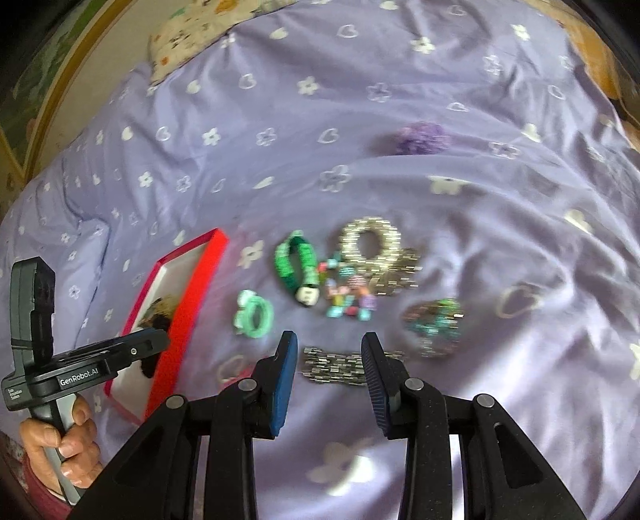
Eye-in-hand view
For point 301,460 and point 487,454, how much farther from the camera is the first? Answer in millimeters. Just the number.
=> 82
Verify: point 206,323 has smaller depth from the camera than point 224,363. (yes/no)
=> No
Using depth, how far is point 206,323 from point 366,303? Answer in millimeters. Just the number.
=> 189
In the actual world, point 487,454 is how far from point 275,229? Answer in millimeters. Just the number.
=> 302
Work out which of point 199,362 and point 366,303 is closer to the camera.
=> point 366,303
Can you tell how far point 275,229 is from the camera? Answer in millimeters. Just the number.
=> 304
